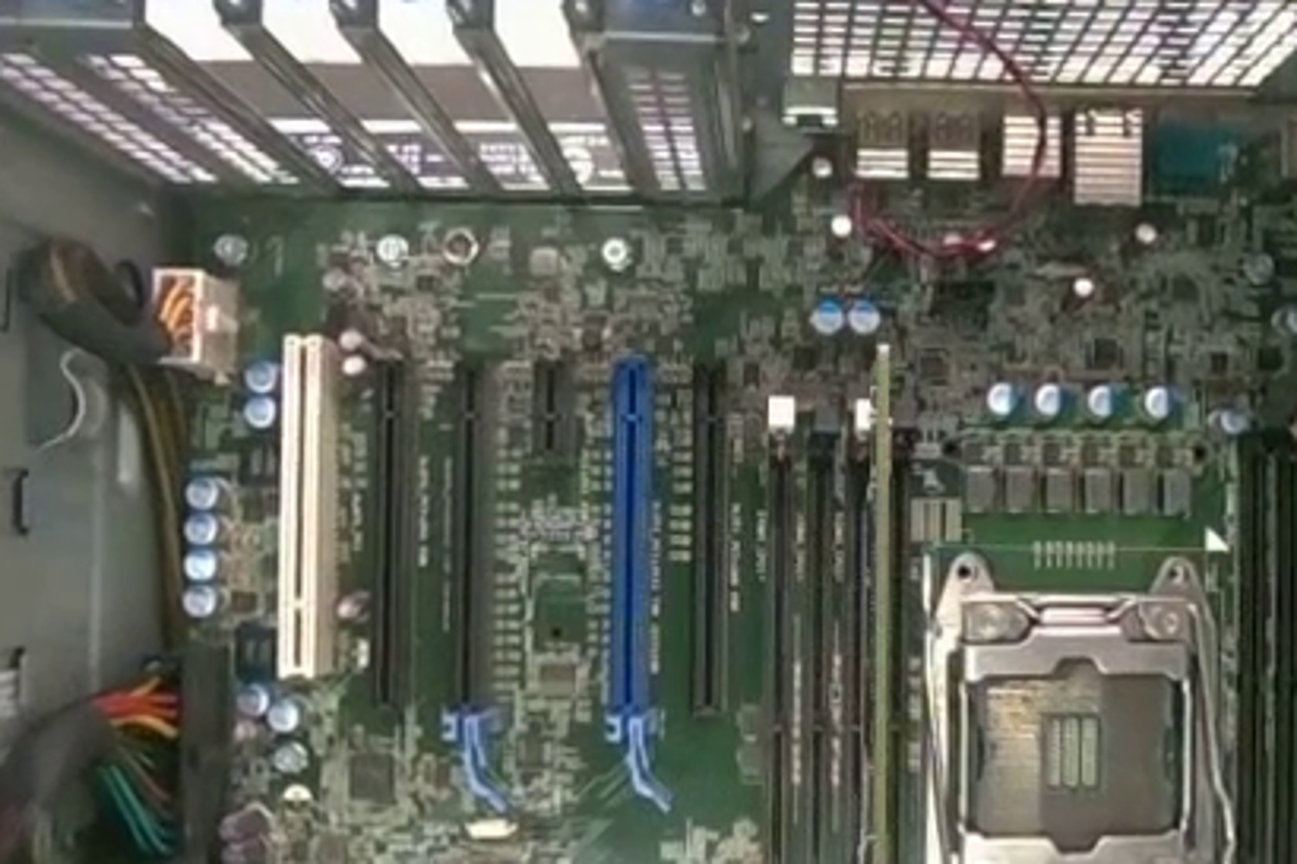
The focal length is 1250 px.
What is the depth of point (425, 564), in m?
0.33
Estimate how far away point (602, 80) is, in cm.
24.1
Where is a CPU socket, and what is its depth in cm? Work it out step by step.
Pixel: (1077, 786)
Edge pixels: (931, 750), (1219, 750)
Apparent size = 1219 - 931 = 288 px
Real size: about 7.6 cm
Distance = focal length * real size / apparent size = 1250 * 7.6 / 288 = 33.0 cm
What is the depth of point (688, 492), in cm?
32.7
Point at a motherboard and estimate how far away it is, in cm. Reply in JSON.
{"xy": [548, 485], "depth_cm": 32.6}
